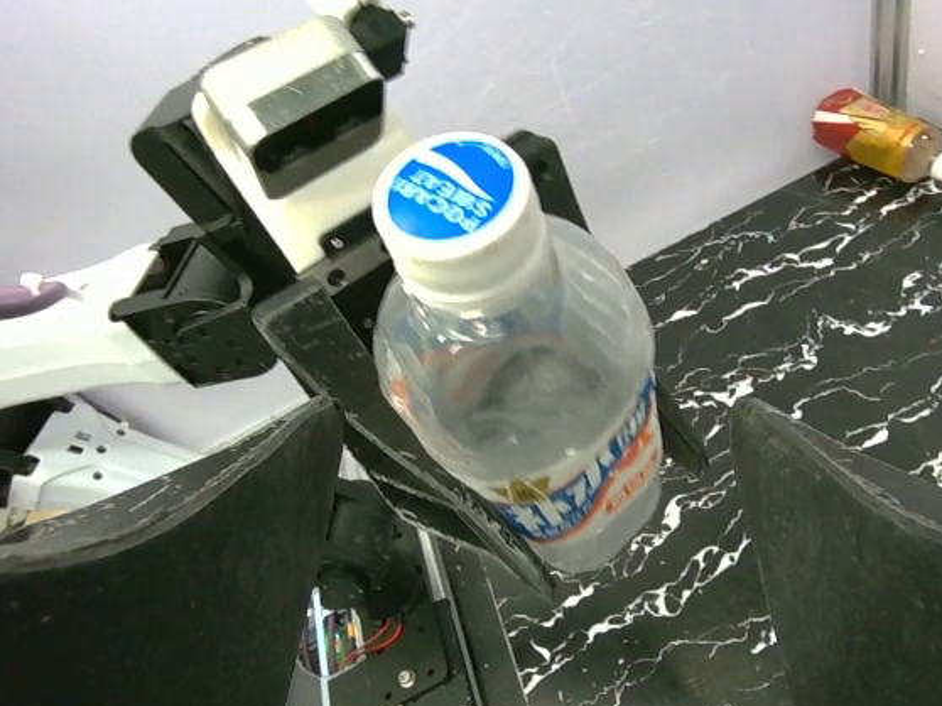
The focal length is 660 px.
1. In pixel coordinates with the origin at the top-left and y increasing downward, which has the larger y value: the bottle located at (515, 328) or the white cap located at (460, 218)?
The bottle
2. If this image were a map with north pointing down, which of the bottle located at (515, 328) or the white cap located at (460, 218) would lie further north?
The bottle
